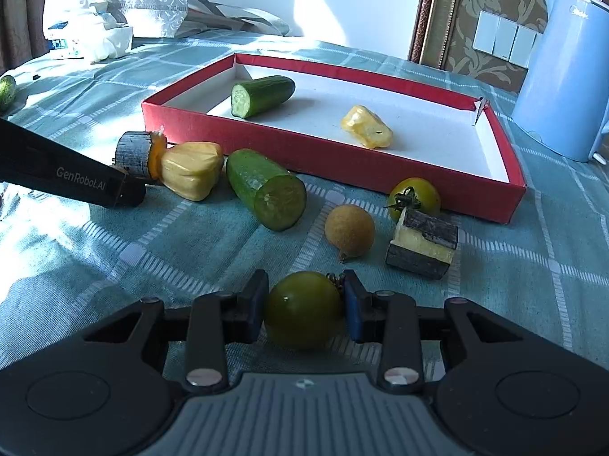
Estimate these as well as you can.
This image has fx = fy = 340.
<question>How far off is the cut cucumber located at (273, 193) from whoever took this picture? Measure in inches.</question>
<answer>About 7.5 in</answer>
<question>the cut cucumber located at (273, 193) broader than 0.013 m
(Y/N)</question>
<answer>Y</answer>
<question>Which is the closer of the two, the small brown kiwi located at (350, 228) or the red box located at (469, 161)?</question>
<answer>The small brown kiwi</answer>
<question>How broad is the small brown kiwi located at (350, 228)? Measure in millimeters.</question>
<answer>About 28 mm</answer>
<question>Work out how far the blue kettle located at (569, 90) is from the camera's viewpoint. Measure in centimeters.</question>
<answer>About 33.2 cm</answer>
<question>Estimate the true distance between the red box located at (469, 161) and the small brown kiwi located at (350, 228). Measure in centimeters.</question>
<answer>About 18.2 cm</answer>
